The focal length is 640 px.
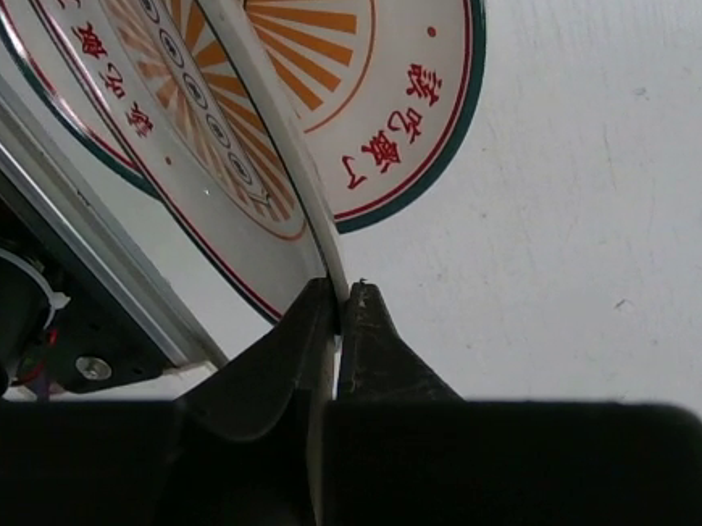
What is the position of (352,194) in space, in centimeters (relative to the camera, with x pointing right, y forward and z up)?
(0.1, 26.8, 2.9)

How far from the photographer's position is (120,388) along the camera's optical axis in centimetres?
38.1

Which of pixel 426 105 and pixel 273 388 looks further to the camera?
pixel 426 105

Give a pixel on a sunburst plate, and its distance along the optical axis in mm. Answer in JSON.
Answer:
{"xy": [363, 26], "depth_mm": 214}

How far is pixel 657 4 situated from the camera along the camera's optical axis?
8.45 inches

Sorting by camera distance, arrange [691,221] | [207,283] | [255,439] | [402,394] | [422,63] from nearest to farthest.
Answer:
[255,439] → [402,394] → [422,63] → [691,221] → [207,283]

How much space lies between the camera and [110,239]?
31.1 centimetres

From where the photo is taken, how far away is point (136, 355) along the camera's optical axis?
14.23 inches

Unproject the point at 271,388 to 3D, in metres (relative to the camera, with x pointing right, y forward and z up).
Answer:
(-0.010, 0.086, -0.017)

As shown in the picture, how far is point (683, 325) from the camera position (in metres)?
0.32

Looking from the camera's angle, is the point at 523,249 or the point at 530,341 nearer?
the point at 523,249

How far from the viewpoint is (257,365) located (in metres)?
0.10

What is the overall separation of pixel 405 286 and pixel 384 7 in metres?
0.15

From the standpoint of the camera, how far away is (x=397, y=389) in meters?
0.09

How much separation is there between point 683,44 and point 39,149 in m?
0.27

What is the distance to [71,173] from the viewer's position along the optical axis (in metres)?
0.28

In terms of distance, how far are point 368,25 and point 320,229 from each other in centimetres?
10.9

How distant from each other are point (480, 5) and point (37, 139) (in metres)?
0.19
